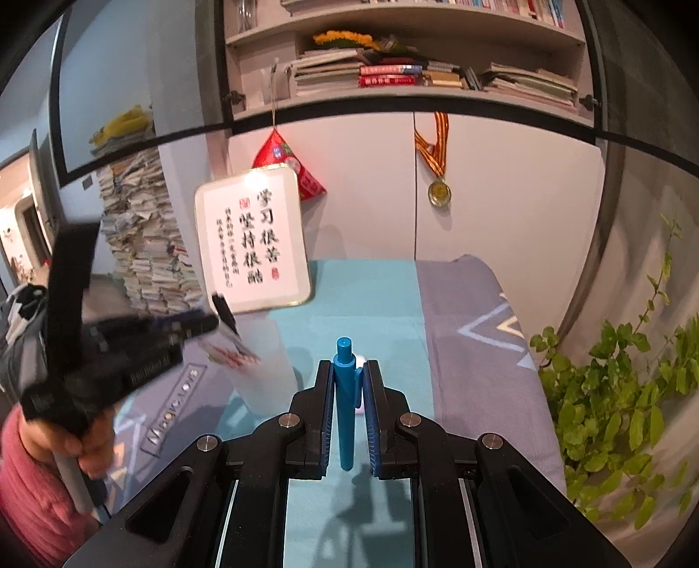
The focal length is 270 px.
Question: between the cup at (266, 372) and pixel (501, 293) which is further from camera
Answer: Pixel (501, 293).

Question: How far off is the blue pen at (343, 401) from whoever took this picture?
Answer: 12.3 cm.

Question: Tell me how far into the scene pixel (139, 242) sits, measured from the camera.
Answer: 103.5 cm.

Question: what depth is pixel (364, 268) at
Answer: 53.1 cm.

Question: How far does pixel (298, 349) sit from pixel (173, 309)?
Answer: 120.9 cm.

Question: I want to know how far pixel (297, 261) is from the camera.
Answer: 43.8 cm.

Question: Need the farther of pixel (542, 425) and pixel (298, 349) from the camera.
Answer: Pixel (298, 349).

